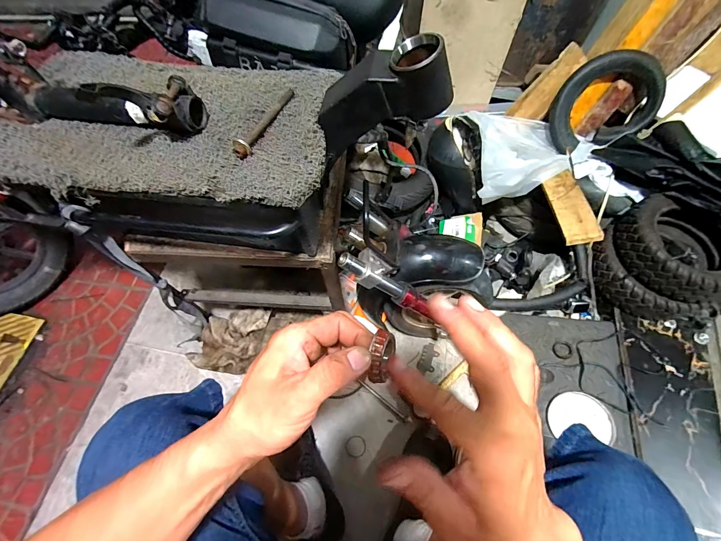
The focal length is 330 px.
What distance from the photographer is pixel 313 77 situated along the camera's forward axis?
1.413 feet

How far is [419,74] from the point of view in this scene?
0.30m

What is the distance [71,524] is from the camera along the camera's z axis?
0.790 ft

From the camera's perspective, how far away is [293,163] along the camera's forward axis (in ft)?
1.19

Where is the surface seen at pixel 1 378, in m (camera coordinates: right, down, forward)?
(-0.875, 0.264, 0.808)

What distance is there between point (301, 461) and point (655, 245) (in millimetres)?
847

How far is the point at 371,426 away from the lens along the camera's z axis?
75.1 centimetres

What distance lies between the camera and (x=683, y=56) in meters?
0.78

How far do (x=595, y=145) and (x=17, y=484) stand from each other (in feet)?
5.09

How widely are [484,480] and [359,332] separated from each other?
13.1 centimetres

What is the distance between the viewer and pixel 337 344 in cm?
28.1

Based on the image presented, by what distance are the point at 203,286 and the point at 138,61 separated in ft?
1.87

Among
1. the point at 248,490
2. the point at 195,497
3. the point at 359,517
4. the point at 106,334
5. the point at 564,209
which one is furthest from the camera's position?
the point at 106,334

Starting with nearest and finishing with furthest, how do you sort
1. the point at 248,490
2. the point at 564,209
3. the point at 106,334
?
the point at 248,490, the point at 564,209, the point at 106,334

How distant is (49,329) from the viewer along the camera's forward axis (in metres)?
0.87

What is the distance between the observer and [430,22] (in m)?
0.84

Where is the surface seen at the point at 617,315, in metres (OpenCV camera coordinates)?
(0.623, 0.108, 0.802)

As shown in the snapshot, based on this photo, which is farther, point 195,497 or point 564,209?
point 564,209

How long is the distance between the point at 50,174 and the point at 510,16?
37.95 inches

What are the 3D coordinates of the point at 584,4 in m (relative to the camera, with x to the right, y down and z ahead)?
(0.546, -0.647, 0.807)

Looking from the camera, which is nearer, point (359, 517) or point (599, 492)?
point (599, 492)

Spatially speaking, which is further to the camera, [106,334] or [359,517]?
[106,334]

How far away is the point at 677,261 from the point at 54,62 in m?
1.13
